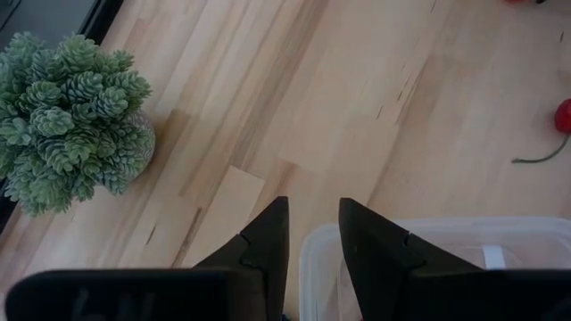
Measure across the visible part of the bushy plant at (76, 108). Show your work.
Real span ≈ 13.0 cm
Edge pixels: (76, 36), (76, 198)
Apparent span = 198 - 36 = 162 px
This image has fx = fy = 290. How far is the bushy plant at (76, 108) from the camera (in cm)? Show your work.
Depth = focal length * real span / apparent span = 290 * 13.0 / 162 = 23.3 cm
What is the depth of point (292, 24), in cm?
30.4
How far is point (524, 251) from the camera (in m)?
0.207
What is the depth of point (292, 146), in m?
0.274
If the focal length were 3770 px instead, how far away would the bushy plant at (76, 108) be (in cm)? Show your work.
Depth = focal length * real span / apparent span = 3770 * 13.0 / 162 = 302.5 cm
